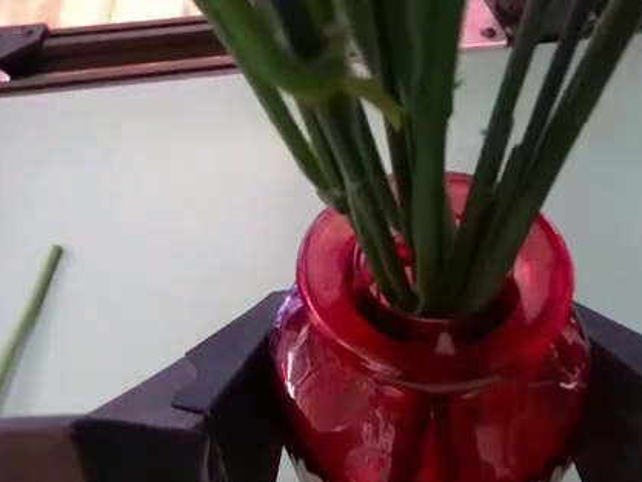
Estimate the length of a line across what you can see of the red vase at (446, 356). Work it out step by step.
True size ≈ 5.2 cm
Endpoints: (273, 356), (588, 356)
Size in pixels = 588 − 273 = 315 px
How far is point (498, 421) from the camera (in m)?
0.071
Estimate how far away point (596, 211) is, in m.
0.241
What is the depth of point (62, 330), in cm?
20.5
